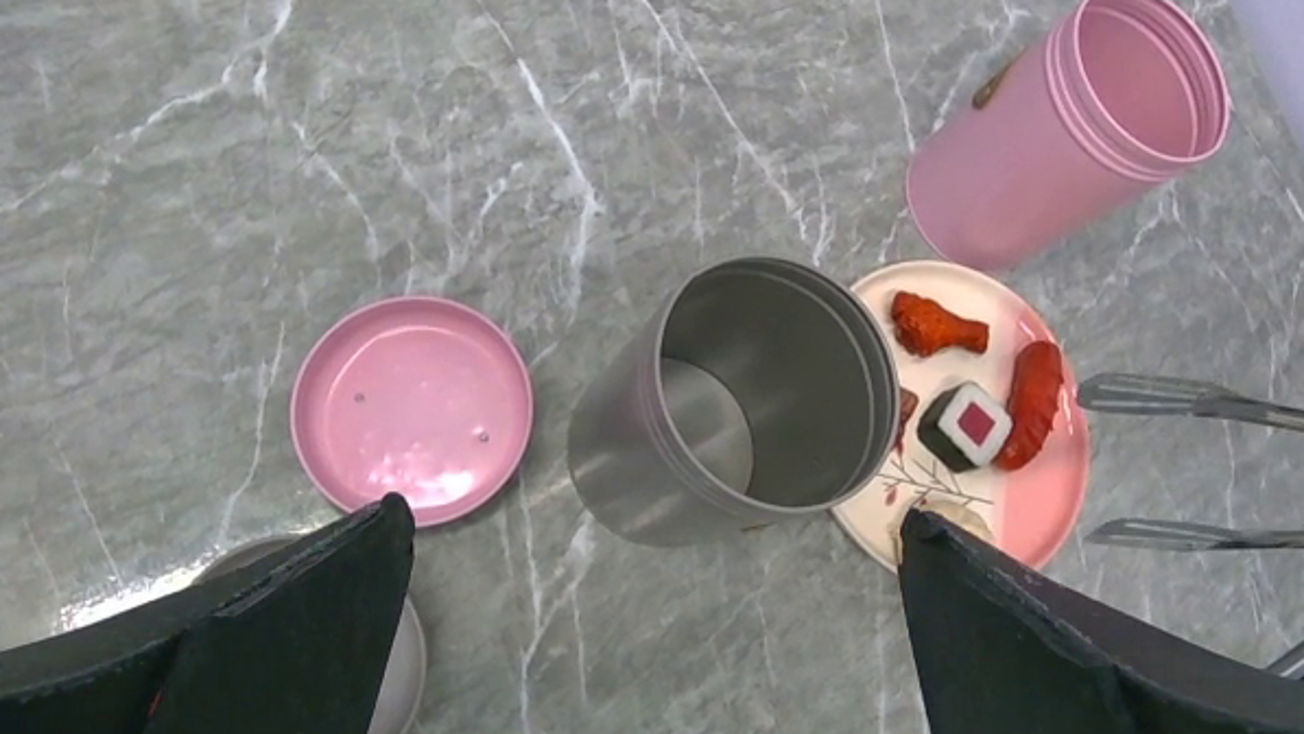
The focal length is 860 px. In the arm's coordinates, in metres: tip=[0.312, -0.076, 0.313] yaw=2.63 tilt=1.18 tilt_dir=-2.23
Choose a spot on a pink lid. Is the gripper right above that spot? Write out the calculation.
Pink lid: at (411, 407)
Where the gripper would land: (477, 610)
Error right in the image ≈ -0.041 m
Error up in the image ≈ 0.098 m
Image right, in the arm's axes = (cos(yaw), sin(yaw)) = (cos(2.63), sin(2.63)) = (-0.872, 0.490)
Image up, in the arm's axes = (-sin(yaw), cos(yaw)) = (-0.490, -0.872)
Move = error right * image right + error up * image up = -0.041 * (-0.872, 0.490) + 0.098 * (-0.490, -0.872) = (-0.012, -0.106) m
Target = tip + move = (0.312, -0.076) + (-0.012, -0.106) = (0.300, -0.182) m
Distance to move = sqrt((-0.012)^2 + (-0.106)^2) = 0.107 m
Lined up (within 0.02 m)? 0.107 >= 0.02, so no
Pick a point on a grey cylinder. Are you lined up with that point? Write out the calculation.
Grey cylinder: at (745, 407)
Where the gripper would land: (477, 610)
Error right in the image ≈ 0.135 m
Error up in the image ≈ 0.115 m
Image right, in the arm's axes = (cos(yaw), sin(yaw)) = (cos(2.63), sin(2.63)) = (-0.872, 0.490)
Image up, in the arm's axes = (-sin(yaw), cos(yaw)) = (-0.490, -0.872)
Move = error right * image right + error up * image up = 0.135 * (-0.872, 0.490) + 0.115 * (-0.490, -0.872) = (-0.174, -0.034) m
Target = tip + move = (0.312, -0.076) + (-0.174, -0.034) = (0.138, -0.110) m
Distance to move = sqrt((-0.174)^2 + (-0.034)^2) = 0.177 m
Lined up (within 0.02 m)? 0.177 >= 0.02, so no
